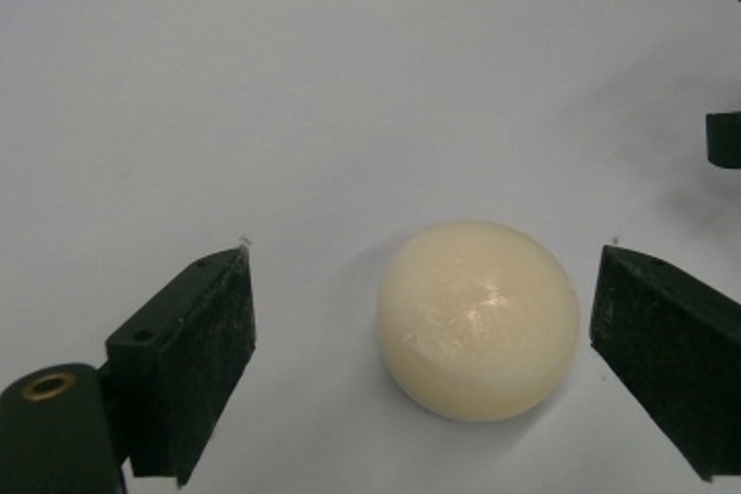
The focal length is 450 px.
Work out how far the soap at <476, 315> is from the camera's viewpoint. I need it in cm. 13.8 cm
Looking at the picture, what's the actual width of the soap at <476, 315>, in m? 0.064 m
